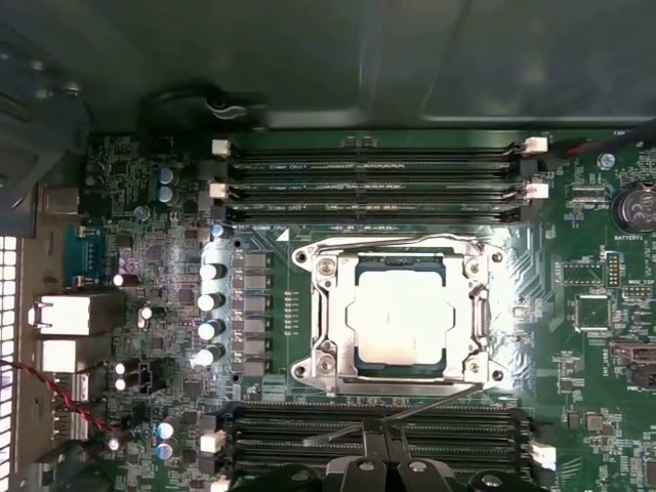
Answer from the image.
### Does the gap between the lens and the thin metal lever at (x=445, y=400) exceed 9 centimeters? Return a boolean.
true

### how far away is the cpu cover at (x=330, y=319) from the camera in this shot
19.3 centimeters

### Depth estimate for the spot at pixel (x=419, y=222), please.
19.6 centimeters

